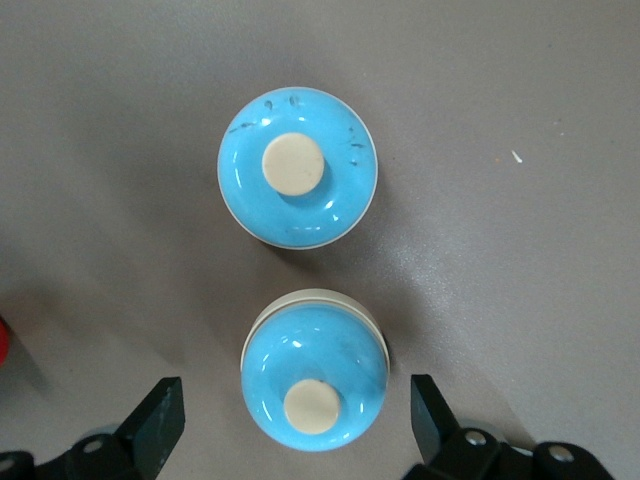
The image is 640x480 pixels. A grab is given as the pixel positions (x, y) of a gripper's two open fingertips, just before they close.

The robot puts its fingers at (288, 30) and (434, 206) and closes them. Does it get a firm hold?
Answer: No

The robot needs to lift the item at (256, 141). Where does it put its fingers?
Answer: [[239, 251], [365, 89]]

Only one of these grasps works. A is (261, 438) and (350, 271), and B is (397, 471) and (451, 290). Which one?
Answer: A

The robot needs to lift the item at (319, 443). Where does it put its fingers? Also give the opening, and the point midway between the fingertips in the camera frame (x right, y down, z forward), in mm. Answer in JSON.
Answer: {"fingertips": [[217, 350], [414, 369]], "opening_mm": 83, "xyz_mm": [-3, 50, 162]}

